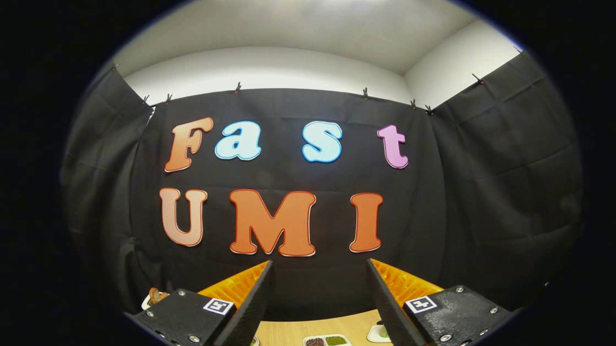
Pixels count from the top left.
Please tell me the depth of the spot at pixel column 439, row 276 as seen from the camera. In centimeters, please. About 61.3 cm.
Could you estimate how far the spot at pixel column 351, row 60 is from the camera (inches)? About 65.0 in.
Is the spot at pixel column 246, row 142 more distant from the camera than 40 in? Nope.
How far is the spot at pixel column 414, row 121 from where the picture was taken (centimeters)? About 93.4 cm.
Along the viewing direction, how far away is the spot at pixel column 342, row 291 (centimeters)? About 59.9 cm.
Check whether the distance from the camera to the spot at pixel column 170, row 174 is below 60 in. Yep.
